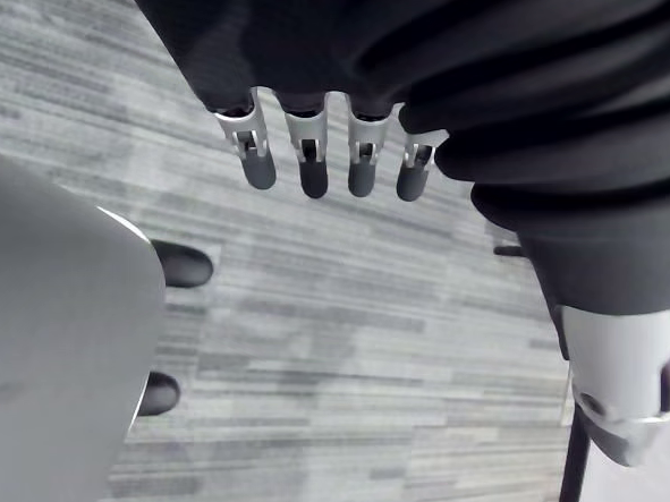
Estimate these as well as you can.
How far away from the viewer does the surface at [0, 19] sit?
48.2 cm.
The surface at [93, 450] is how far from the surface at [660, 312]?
21.6 cm.
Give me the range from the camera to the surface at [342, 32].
5.9 cm.
